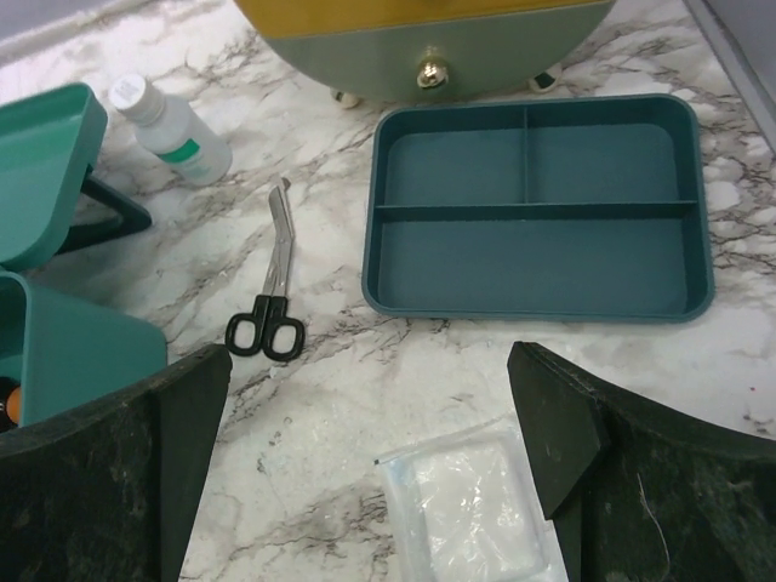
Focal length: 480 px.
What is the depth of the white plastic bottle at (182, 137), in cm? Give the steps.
Actual size ≈ 10.1 cm
Edges: (114, 84), (226, 172)
Apparent size = √((226 − 114)² + (172 − 84)²) = 142 px
Distance = focal length × actual size / apparent size = 480 × 10.1 / 142 = 34.1 cm
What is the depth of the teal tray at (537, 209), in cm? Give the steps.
Actual size ≈ 21.5 cm
Edges: (369, 208), (705, 208)
Apparent size = 705 − 369 = 336 px
Distance = focal length × actual size / apparent size = 480 × 21.5 / 336 = 30.7 cm
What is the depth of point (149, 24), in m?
0.467
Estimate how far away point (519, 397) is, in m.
0.140
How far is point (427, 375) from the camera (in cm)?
32.7
